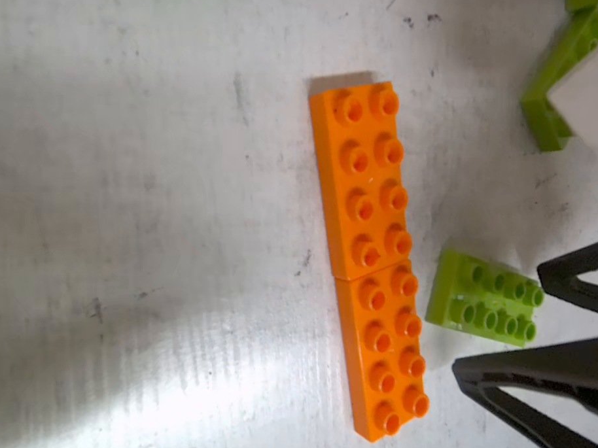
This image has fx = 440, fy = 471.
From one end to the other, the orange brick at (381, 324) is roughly 6 centimeters.
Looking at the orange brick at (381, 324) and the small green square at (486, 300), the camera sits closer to the orange brick.
